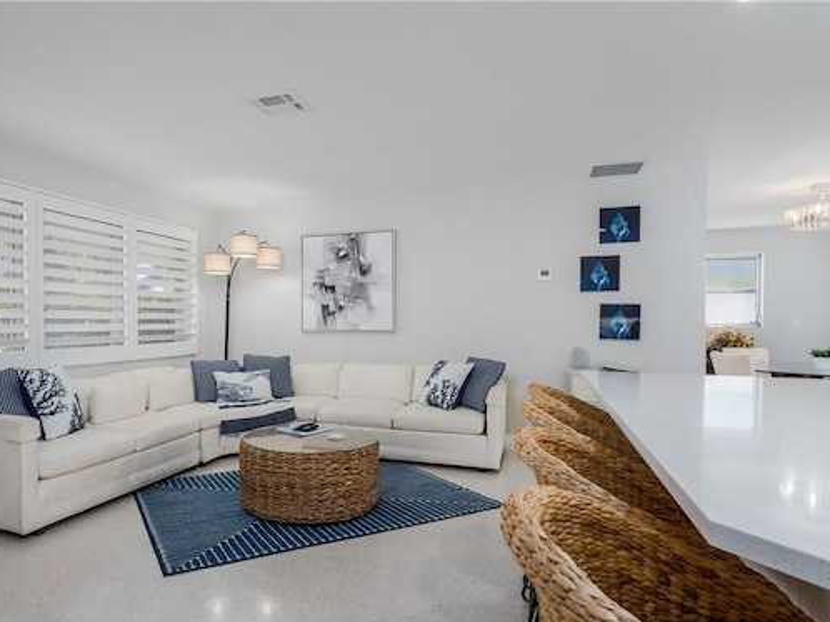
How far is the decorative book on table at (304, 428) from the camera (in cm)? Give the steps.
Edges: (275, 429), (333, 429)
Real span ≈ 40.4 cm
Apparent span = 333 - 275 = 58 px
Focal length ≈ 550 px
Distance = focal length × real span / apparent span = 550 × 40.4 / 58 = 383.1 cm
